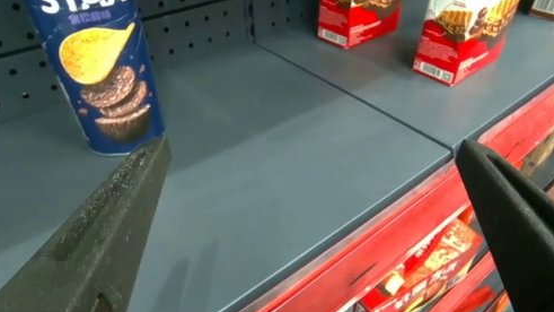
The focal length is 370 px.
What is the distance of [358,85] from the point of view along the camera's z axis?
0.363 m

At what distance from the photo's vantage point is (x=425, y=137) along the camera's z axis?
303 millimetres

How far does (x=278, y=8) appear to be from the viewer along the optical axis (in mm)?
451

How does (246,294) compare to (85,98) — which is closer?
(246,294)

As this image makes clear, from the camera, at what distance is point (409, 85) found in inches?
14.56

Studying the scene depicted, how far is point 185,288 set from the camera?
0.633 feet

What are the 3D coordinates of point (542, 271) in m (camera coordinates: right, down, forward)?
(0.059, 0.026, 0.080)

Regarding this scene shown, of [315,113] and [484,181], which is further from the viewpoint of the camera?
[315,113]

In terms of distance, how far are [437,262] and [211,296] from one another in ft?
1.590

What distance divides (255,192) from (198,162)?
52 mm

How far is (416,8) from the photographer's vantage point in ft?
1.715

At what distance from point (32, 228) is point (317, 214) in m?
0.177

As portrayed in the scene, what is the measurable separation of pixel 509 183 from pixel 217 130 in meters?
0.223

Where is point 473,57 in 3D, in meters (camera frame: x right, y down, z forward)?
(0.198, -0.099, 0.376)

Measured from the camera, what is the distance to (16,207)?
246mm

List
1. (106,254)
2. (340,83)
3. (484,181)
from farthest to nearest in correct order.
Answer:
1. (340,83)
2. (484,181)
3. (106,254)

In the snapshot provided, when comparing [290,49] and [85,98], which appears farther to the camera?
[290,49]

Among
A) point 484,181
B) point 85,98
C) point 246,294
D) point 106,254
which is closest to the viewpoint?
point 106,254

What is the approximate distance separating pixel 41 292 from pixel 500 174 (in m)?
0.114

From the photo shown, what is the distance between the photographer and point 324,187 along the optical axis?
247mm

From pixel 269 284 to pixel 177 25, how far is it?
0.961 feet

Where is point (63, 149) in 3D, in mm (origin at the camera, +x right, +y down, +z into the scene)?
(-165, -4, 291)

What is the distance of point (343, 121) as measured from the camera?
0.987 ft
